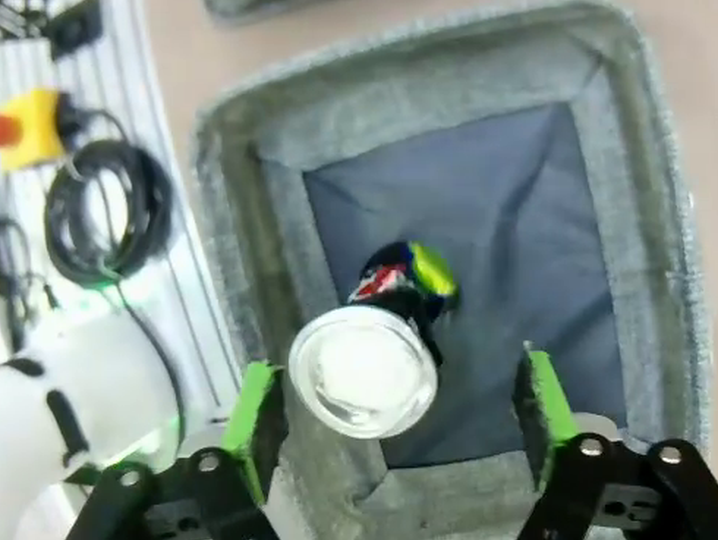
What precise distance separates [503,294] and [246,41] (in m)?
0.22

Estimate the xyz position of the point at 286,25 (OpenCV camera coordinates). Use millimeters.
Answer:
(-47, -152, 309)

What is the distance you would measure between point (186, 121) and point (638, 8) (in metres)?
0.29

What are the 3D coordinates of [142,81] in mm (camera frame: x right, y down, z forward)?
(-220, -188, 489)

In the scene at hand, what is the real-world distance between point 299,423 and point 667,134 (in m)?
0.24

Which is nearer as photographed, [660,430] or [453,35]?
[453,35]

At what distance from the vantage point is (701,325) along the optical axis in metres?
0.21

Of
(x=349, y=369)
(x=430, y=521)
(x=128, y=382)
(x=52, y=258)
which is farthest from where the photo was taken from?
(x=52, y=258)

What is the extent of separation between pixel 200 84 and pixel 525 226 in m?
0.23

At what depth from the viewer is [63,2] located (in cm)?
49.5

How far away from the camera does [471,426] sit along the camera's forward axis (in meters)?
0.32

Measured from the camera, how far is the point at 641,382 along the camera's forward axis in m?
0.28

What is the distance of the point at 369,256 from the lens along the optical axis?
0.31 meters

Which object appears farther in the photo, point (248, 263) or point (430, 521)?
point (430, 521)

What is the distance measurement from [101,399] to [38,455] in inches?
3.54

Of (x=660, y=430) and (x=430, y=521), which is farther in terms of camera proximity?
(x=430, y=521)

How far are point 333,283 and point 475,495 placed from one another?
163mm

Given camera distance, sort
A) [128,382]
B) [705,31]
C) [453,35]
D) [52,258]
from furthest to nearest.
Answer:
[52,258]
[128,382]
[705,31]
[453,35]

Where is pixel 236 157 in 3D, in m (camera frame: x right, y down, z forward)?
(-0.068, -0.061, 0.285)

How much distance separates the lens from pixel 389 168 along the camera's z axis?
0.992 ft

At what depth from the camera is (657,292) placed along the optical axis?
0.867 ft

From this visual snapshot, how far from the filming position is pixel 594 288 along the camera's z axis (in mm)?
287

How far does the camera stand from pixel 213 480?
100 millimetres
